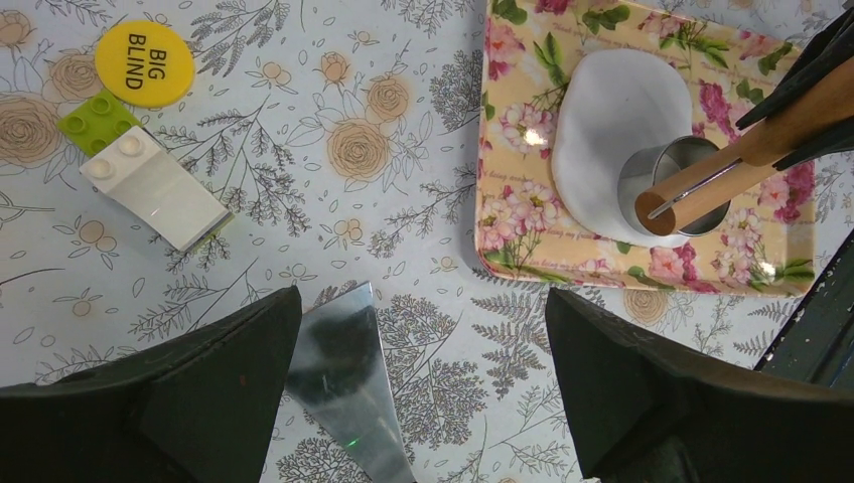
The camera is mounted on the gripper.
Operator: If you had to nudge the wooden rolling pin seen at 823,108 into the gripper's reach, which direction, right or left, in the camera frame would you nudge it?
Robot: left
Operator: Suppose the robot wants the tray seen at 748,259 dead centre in its view. Should it rotate the camera left or right?
Robot: right
Operator: Suppose the wooden rolling pin seen at 823,108 and a cup placed at the exact middle of the image trade positions. Which way does the wooden rolling pin seen at 823,108 travel, right or left?
Robot: left
